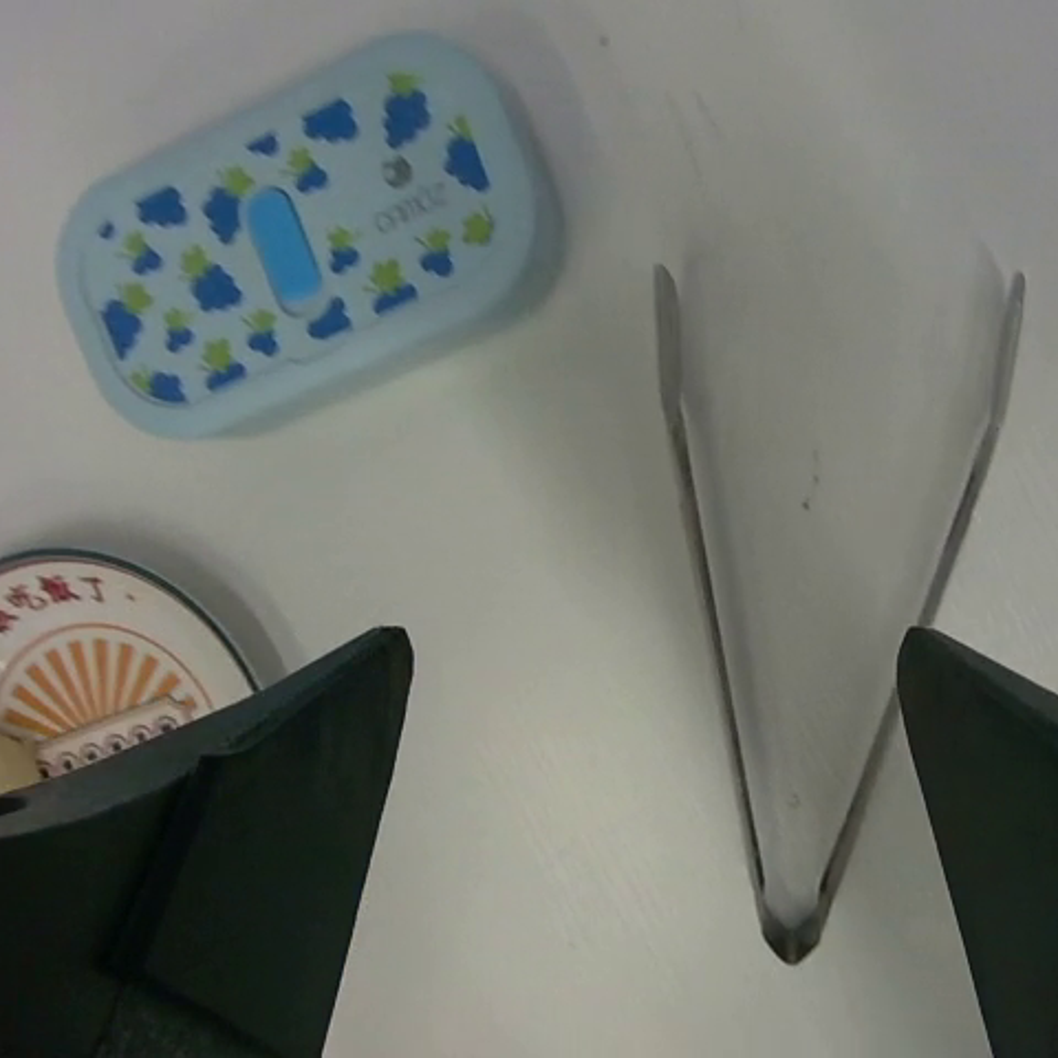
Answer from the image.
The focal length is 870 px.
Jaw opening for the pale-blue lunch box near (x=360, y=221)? About 10.5 cm, judging by the image.
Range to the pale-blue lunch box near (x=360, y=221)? 30.3 cm or so.
